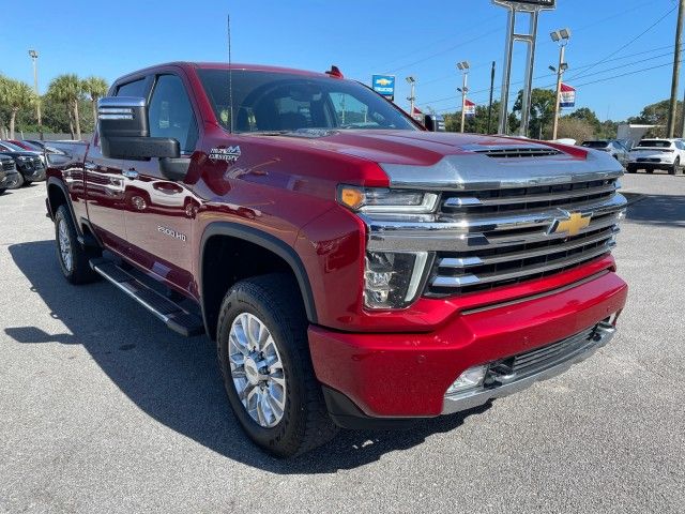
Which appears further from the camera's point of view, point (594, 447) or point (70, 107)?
point (70, 107)

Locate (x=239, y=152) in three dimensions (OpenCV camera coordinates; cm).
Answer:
(-51, -52, 274)

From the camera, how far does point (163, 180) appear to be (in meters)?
3.34

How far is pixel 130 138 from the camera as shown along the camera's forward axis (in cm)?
280

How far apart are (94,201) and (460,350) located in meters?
3.74

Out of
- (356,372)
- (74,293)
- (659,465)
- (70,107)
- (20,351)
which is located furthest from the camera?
(70,107)

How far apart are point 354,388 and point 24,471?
1666mm

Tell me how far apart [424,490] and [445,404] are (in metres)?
0.51

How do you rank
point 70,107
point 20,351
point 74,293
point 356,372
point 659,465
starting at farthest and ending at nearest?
point 70,107 > point 74,293 > point 20,351 > point 659,465 > point 356,372

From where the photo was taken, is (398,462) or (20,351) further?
(20,351)

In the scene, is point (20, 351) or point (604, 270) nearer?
point (604, 270)

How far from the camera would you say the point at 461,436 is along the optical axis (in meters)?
2.86

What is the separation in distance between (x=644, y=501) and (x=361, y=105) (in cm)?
289

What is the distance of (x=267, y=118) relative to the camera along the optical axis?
3.32 m

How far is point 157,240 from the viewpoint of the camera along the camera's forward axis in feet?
11.8

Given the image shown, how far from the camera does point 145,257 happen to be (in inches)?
155

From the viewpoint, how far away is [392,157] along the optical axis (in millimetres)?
2223

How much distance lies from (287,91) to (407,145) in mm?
1440

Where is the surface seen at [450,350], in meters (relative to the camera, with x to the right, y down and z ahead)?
(0.40, 0.35, 2.06)

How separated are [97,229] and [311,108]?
242 cm

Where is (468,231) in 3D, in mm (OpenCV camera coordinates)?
(479, -96, 2098)

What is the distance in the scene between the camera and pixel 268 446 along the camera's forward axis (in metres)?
2.62

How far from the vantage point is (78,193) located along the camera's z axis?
5066 millimetres
